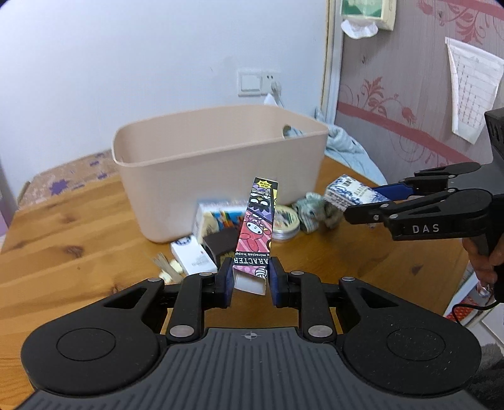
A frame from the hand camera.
The small printed packet at pixel (254, 241) has a width of 2.2 cm.
From the camera's viewpoint, the farther of the small printed packet at pixel (254, 241) and the beige bin is the beige bin.
